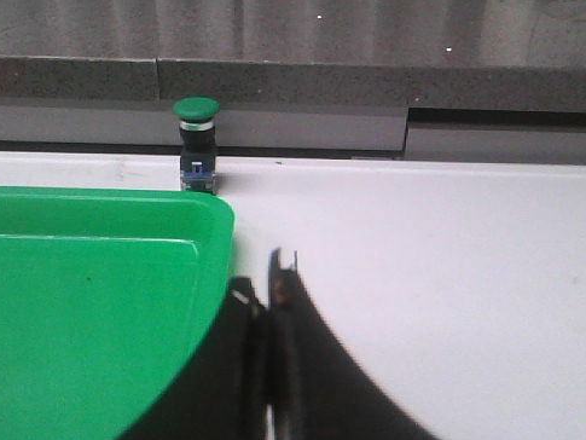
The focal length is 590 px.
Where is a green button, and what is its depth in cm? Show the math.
Position in the image: (195, 110)
Opposite edges: (173, 109), (219, 109)
Size in pixels = 219 − 173 = 46 px
Actual size ≈ 3.7 cm
Depth = focal length × actual size / size in pixels = 590 × 3.7 / 46 = 47.5 cm
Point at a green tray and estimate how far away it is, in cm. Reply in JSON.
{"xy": [39, 311], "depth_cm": 36.9}
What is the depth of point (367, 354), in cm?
34.2
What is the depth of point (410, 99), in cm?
52.3
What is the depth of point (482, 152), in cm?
56.3
